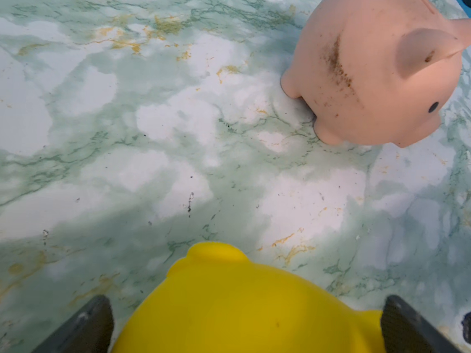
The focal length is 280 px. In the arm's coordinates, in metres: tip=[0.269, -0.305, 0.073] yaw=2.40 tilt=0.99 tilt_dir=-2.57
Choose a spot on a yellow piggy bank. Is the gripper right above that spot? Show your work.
Yellow piggy bank: at (240, 341)
Where the gripper would land: (240, 311)
Gap right in the image ≈ -0.009 m
Gap up in the image ≈ -0.006 m
Image right, in the arm's axes = (cos(yaw), sin(yaw)) = (cos(2.40), sin(2.40)) = (-0.737, 0.675)
Image up, in the arm's axes = (-sin(yaw), cos(yaw)) = (-0.675, -0.737)
Move = gap right × image right + gap up × image up = -0.009 × (-0.737, 0.675) + (-0.006) × (-0.675, -0.737) = (0.011, -0.002) m
Goal = tip + move = (0.269, -0.305) + (0.011, -0.002) = (0.280, -0.307) m
Length of the move = √(0.011² + (-0.002)²) = 0.011 m
Lined up (within 0.02 m)? 0.011 < 0.02, so yes
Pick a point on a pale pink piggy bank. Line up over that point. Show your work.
Pale pink piggy bank: at (377, 64)
Where the gripper would land: (240, 311)
Gap right in the image ≈ 0.084 m
Gap up in the image ≈ 0.123 m
Image right, in the arm's axes = (cos(yaw), sin(yaw)) = (cos(2.40), sin(2.40)) = (-0.737, 0.675)
Image up, in the arm's axes = (-sin(yaw), cos(yaw)) = (-0.675, -0.737)
Move = gap right × image right + gap up × image up = 0.084 × (-0.737, 0.675) + 0.123 × (-0.675, -0.737) = (-0.145, -0.034) m
Goal = tip + move = (0.269, -0.305) + (-0.145, -0.034) = (0.124, -0.339) m
Length of the move = √((-0.145)² + (-0.034)²) = 0.149 m
Lined up before the move (within 0.02 m)? 0.149 ≥ 0.02, so no
